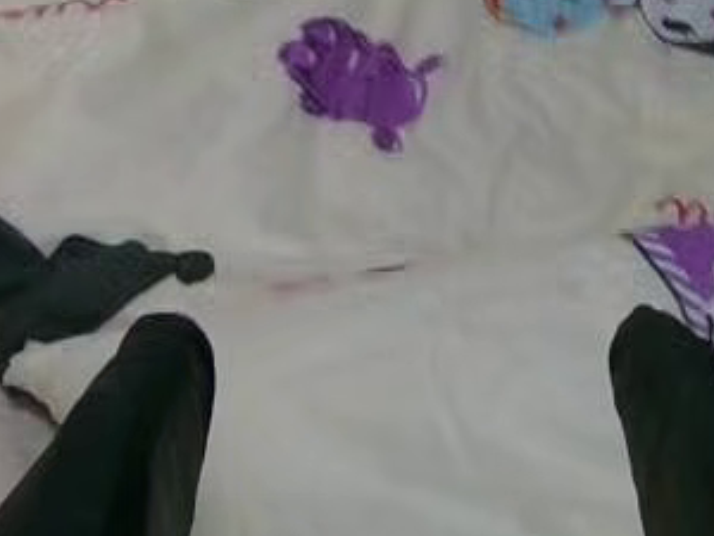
In this image, the depth of point (234, 518) is roughly 13 in.
In this image, the depth of point (301, 396) is roughly 14 in.
In this image, the depth of point (98, 470) is roughly 3 in.
In this image, the depth of point (191, 458) is roughly 4 in.
In this image, the depth of point (155, 344) is roughly 4 in.
In this image, the depth of point (491, 144) is roughly 22 in.
Point (251, 232) is at a depth of 20 in.
